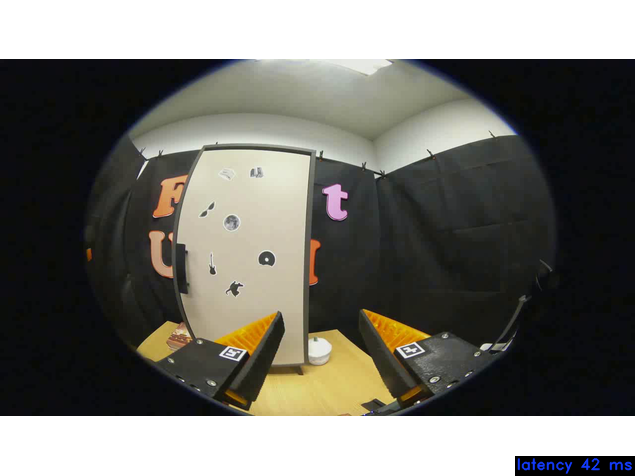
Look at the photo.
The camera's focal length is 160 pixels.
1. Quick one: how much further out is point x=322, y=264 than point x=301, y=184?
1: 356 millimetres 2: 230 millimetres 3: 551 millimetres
3
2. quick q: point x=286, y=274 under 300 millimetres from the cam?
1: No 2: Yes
1
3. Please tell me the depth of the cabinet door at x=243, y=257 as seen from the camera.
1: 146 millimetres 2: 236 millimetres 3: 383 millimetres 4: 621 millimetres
3
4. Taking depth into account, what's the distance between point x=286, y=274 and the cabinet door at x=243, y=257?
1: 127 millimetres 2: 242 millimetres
1
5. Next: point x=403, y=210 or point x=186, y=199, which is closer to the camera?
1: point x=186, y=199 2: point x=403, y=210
1
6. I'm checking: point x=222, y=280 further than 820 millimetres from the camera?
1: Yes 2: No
2
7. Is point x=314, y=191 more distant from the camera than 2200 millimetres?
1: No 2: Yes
1
